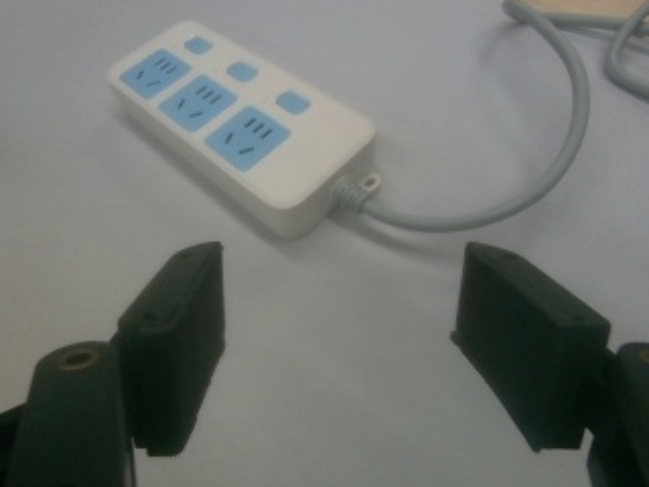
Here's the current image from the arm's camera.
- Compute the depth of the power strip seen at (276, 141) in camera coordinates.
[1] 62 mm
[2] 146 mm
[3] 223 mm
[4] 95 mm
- 3
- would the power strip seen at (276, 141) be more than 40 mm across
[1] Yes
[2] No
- 1
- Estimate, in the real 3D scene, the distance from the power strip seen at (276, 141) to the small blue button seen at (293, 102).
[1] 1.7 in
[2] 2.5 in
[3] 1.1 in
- 3
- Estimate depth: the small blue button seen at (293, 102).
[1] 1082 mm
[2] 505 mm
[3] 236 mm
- 3
